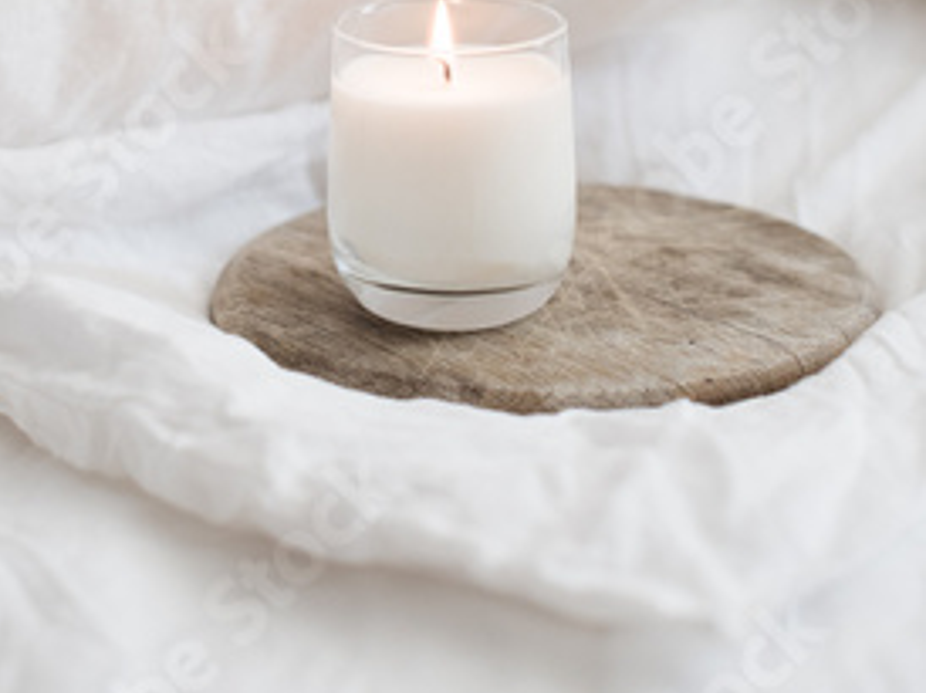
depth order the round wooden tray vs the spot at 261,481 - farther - The round wooden tray
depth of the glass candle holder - 83 cm
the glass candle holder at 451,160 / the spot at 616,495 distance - 16 cm
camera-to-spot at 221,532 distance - 72 cm
